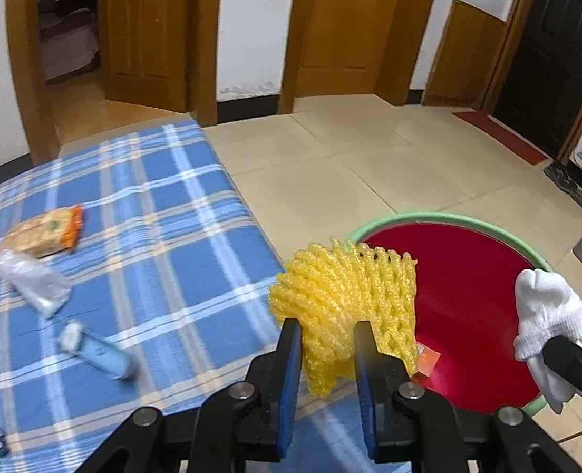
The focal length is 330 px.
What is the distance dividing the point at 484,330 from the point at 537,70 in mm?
2696

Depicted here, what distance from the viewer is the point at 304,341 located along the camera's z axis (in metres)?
0.113

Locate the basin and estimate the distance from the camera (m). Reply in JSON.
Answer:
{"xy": [467, 277], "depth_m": 0.352}

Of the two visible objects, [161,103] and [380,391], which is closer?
[380,391]

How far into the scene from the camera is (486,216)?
1235 millimetres

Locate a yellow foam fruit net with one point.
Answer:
(346, 303)

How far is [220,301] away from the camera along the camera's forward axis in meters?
0.210

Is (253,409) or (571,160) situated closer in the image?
(253,409)

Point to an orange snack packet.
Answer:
[46, 232]

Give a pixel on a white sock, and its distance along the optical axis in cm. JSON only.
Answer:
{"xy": [552, 314], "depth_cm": 12.9}

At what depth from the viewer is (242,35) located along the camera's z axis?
4.291 ft

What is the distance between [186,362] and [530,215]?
1.675m

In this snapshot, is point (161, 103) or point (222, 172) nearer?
point (222, 172)

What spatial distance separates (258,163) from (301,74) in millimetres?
843

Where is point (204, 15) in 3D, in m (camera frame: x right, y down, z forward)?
(-0.412, -0.964, 1.150)

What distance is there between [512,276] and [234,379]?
0.313 metres

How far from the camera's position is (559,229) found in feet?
4.062

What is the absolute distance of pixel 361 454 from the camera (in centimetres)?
14.4

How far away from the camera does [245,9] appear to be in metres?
1.216

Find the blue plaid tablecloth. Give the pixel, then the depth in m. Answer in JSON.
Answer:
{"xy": [151, 224], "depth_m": 0.255}

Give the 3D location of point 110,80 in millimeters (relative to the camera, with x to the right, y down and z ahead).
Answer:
(-1238, -1036, 1751)

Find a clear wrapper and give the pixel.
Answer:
(32,280)

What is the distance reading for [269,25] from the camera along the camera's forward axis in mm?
1327
